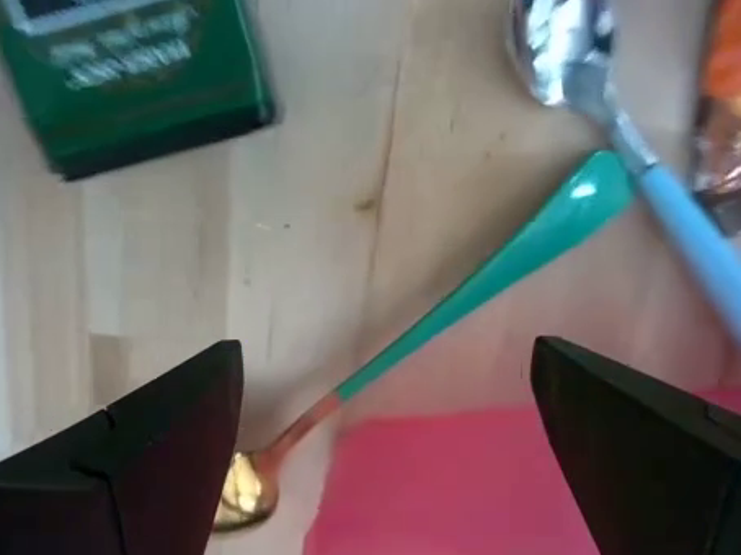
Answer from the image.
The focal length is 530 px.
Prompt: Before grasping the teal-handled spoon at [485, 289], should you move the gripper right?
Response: yes

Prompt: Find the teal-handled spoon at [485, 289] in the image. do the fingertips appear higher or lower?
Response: lower

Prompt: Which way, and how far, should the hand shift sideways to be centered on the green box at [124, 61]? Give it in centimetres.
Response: left by 6 cm

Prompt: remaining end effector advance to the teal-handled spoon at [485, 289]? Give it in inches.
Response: 2 in

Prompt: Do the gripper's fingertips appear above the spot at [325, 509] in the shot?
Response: yes

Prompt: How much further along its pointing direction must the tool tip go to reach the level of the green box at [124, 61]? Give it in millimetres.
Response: 33 mm

